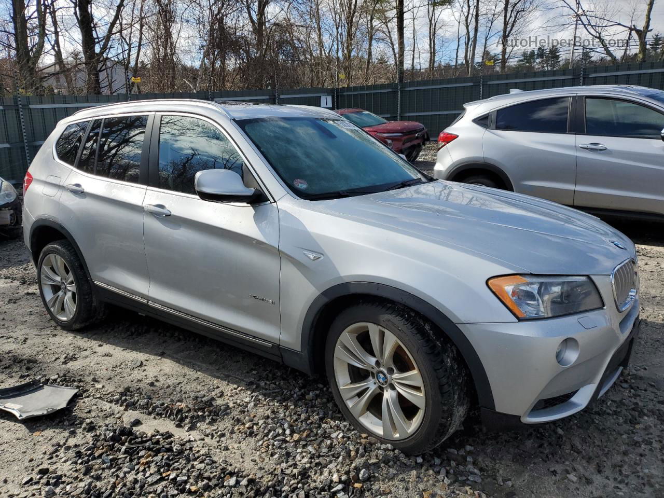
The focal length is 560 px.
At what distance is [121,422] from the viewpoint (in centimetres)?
314

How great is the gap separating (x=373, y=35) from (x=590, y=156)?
2427 centimetres

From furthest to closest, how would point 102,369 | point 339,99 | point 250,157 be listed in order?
point 339,99, point 102,369, point 250,157

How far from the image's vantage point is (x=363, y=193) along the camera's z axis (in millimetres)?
3307

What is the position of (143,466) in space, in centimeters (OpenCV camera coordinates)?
(-92, 106, 272)

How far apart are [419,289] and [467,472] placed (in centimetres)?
94

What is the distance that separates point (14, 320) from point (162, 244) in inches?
86.3

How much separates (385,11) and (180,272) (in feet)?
88.8

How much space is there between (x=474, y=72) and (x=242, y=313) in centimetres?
2986

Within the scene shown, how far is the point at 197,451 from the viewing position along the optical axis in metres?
2.84

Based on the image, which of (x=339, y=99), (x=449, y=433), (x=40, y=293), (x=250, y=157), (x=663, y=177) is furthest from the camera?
(x=339, y=99)

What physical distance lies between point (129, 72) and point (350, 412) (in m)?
22.3

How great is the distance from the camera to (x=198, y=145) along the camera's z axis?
3.53 metres

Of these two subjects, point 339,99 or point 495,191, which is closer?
point 495,191

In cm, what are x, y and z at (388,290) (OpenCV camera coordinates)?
(26, 19, 256)

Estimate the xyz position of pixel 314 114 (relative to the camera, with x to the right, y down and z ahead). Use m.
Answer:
(-0.13, -0.96, 3.99)

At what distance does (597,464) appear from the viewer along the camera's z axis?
2684mm

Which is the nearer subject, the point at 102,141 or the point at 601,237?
the point at 601,237

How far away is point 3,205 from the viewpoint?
750 cm

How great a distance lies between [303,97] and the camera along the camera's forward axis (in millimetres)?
19453

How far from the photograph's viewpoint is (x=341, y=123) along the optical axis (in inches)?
163

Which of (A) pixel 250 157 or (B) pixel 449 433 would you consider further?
(A) pixel 250 157

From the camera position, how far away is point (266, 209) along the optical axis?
306 centimetres
